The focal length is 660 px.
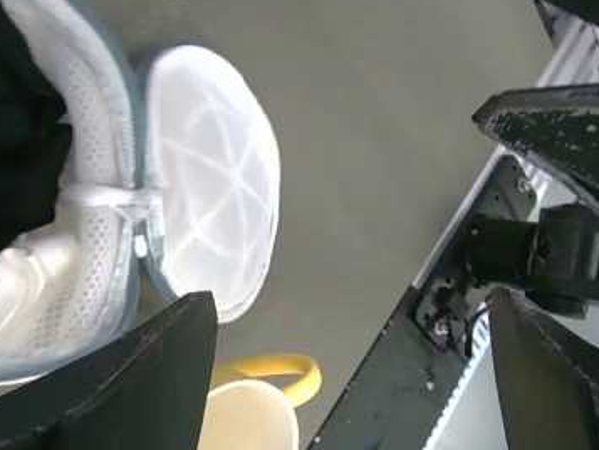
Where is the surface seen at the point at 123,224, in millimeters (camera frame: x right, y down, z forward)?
(-79, 0, 303)

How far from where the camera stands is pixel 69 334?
28.9 cm

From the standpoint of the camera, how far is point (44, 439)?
0.07 meters

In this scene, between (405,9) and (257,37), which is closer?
(257,37)

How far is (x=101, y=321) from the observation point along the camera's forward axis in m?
0.29

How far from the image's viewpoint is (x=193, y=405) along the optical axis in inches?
5.15

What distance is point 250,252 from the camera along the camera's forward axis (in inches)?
15.67

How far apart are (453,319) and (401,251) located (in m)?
0.09

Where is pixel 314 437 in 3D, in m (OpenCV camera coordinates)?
(0.012, 0.165, 0.510)

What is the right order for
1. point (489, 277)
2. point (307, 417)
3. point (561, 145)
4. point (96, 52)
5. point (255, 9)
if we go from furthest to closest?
1. point (489, 277)
2. point (307, 417)
3. point (255, 9)
4. point (96, 52)
5. point (561, 145)

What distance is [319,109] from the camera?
1.603 feet

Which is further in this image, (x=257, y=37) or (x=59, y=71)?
(x=257, y=37)

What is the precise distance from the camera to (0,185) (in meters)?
0.29

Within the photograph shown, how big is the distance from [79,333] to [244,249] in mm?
124

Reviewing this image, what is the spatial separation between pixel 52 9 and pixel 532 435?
24.5 cm

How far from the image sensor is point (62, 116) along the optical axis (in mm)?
299

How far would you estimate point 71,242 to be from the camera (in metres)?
0.29

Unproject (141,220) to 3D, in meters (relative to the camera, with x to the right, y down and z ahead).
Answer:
(-0.073, -0.002, 0.312)

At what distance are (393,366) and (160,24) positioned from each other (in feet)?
1.08

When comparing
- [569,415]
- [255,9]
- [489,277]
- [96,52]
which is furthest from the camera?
[489,277]

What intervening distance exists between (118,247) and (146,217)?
0.02 m

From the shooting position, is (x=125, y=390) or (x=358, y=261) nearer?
(x=125, y=390)

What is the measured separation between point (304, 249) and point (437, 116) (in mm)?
183
